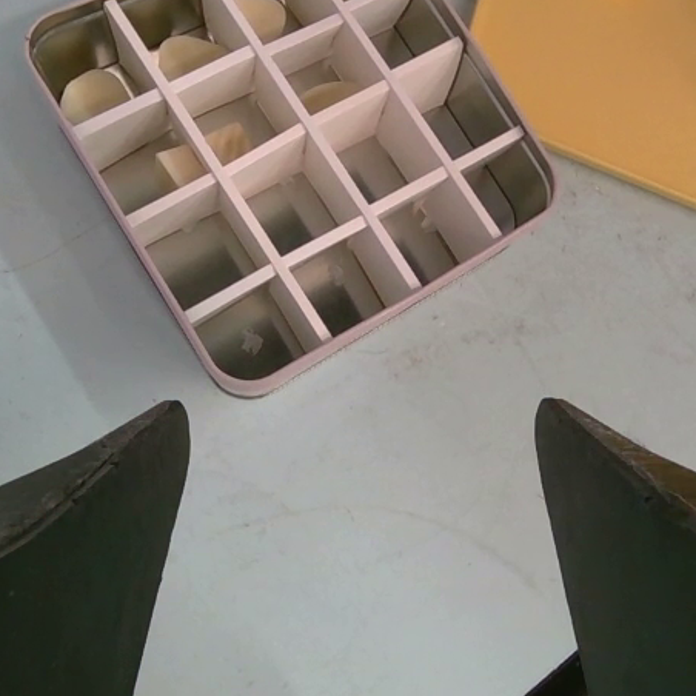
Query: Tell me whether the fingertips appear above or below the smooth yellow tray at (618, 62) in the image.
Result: In the image, the fingertips are below the smooth yellow tray at (618, 62).
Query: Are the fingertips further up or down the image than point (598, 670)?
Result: In the image, the fingertips appear further up.
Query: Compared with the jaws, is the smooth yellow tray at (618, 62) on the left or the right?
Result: I'd say right.
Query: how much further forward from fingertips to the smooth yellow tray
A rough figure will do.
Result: Estimated 29 centimetres.
